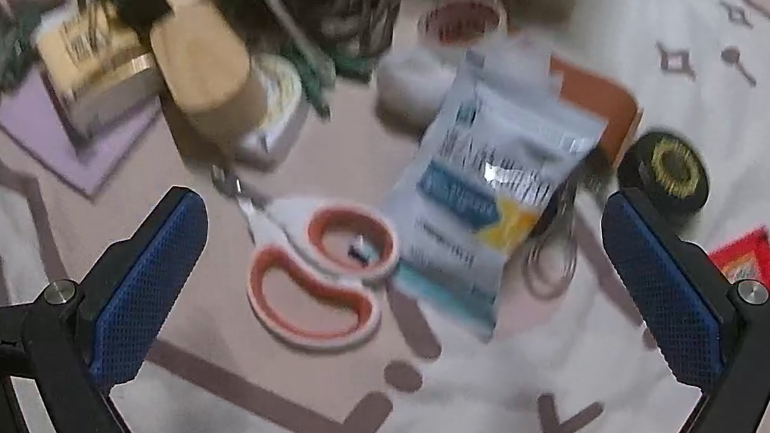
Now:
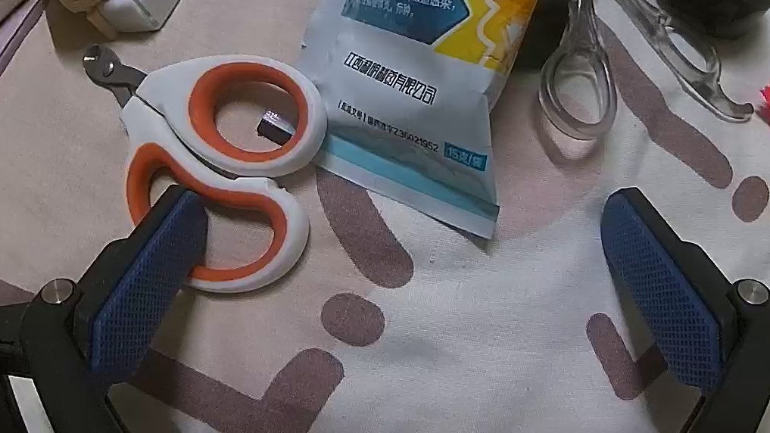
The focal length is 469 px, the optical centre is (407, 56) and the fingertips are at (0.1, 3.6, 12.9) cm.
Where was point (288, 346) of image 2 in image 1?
[360, 389]
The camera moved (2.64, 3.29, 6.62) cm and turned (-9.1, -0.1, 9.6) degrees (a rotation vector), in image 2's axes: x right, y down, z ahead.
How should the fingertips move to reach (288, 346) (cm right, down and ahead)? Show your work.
Match in image 1: (360, 389)
Lens distortion: too large to triangulate
Estimated depth ~ 8.3 cm
Right of the camera ~ -2.5 cm
Down from the camera ~ 6.1 cm
From the fingertips = (right, down, depth) - fingertips = (-2.5, 6.1, 8.3) - (0.1, 3.6, 12.9) = (-2.6, 2.5, -4.6) cm
Would closing now pinch that exact spot? no
